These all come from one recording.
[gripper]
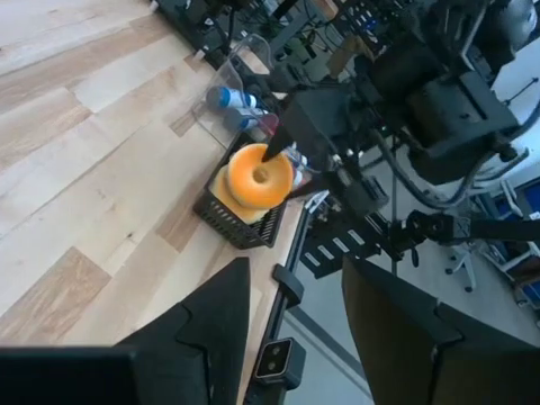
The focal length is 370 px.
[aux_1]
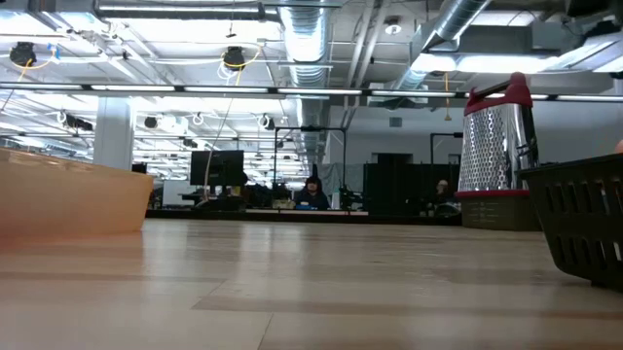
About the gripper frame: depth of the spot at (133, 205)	400mm
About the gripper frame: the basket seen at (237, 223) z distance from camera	439mm
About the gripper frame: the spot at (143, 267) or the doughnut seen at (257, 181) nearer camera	the spot at (143, 267)
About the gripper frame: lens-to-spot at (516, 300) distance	5014mm
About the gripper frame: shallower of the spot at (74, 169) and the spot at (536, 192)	the spot at (74, 169)
